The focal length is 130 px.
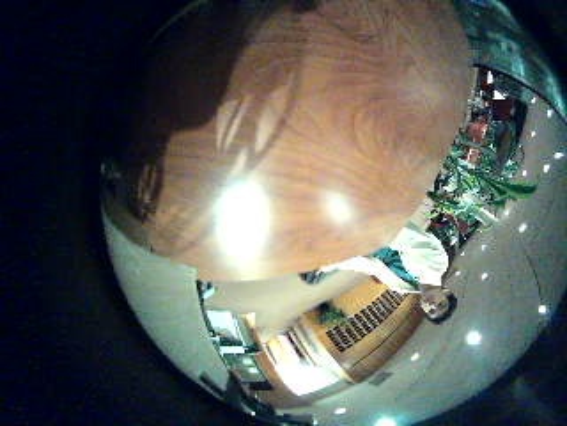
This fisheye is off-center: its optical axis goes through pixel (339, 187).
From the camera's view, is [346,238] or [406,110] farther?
[346,238]

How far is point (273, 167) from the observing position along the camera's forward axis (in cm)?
7.5

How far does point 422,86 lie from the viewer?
0.355 ft

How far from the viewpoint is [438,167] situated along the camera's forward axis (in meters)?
0.265

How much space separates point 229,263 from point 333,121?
146 mm

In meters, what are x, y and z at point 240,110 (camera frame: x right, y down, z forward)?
(-0.049, -0.038, 0.050)

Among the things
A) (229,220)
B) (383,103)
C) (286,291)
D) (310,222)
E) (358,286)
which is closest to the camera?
(229,220)

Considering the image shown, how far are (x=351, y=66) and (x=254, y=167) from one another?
8.7 cm

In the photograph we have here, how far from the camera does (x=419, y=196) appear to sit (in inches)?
10.56

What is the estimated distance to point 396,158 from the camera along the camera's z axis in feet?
0.470

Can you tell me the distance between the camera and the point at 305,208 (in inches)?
4.15

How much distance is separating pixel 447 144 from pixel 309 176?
0.312 metres

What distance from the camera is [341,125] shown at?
86 millimetres

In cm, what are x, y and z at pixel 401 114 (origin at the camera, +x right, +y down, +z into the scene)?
(6.0, -7.1, 11.3)

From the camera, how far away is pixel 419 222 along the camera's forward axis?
4134mm

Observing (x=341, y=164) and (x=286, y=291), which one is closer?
(x=341, y=164)

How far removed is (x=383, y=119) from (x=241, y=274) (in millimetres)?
200

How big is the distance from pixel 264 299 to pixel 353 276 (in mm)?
2491

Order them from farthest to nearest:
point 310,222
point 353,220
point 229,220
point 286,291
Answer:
1. point 286,291
2. point 353,220
3. point 310,222
4. point 229,220

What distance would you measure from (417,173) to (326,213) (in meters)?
0.166

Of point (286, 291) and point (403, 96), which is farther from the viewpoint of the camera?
point (286, 291)

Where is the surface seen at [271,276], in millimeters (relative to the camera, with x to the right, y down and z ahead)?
(-79, 102, 125)

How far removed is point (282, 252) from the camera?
4.57 inches
